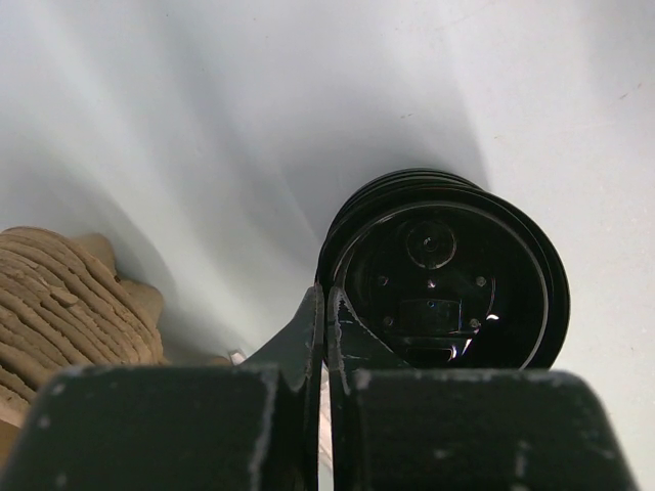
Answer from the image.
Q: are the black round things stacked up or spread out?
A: they're stacked on top of each other.
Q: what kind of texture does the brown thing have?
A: it has wavy, layered ridges like corrugated cardboard.
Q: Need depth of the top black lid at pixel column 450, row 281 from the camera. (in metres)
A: 0.159
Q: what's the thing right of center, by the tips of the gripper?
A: it's a stack of round black plastic lids.
